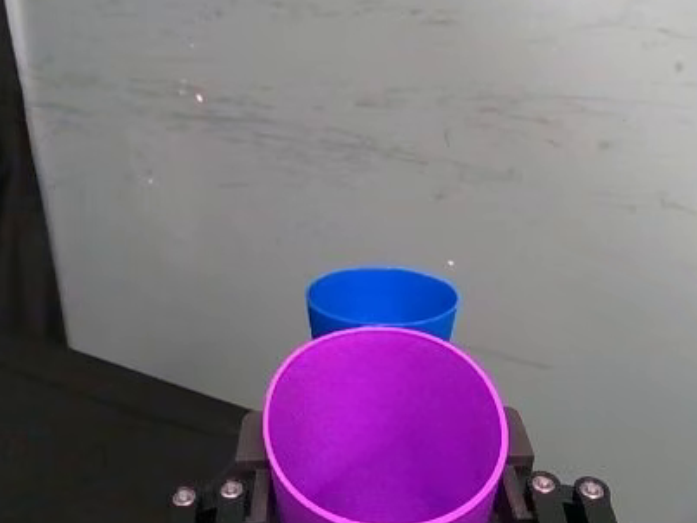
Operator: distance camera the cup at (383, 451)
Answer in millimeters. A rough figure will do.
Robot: approximately 180 millimeters
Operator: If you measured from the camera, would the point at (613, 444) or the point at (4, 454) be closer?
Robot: the point at (4, 454)
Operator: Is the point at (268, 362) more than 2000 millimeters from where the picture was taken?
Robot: nope
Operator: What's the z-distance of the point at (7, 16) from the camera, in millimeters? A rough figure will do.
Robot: approximately 883 millimeters
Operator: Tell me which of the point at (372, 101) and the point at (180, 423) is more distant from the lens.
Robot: the point at (372, 101)
